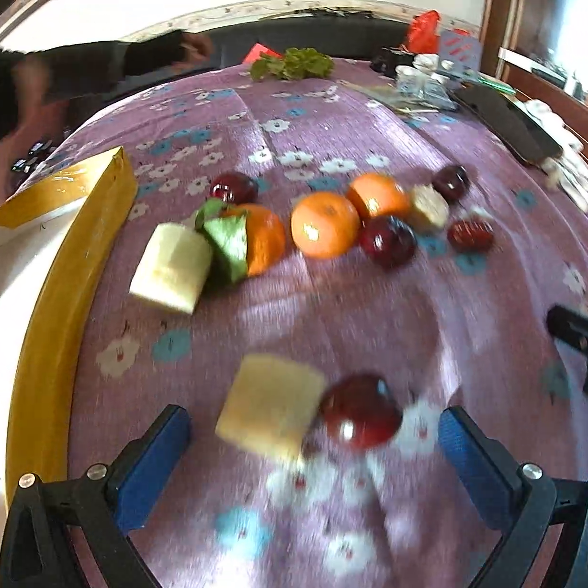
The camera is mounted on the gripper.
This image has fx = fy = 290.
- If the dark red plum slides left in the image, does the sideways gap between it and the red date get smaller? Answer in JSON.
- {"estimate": "no"}
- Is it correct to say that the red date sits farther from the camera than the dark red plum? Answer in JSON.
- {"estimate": "yes"}
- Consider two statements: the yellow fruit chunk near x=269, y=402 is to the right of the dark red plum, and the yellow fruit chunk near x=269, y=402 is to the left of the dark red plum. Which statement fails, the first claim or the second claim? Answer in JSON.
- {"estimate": "the first claim"}
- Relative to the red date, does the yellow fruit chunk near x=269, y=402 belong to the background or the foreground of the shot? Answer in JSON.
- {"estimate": "the foreground"}
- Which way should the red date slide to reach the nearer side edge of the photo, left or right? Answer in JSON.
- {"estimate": "right"}
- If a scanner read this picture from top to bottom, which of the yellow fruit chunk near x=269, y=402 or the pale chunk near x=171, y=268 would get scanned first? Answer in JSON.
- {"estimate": "the pale chunk"}
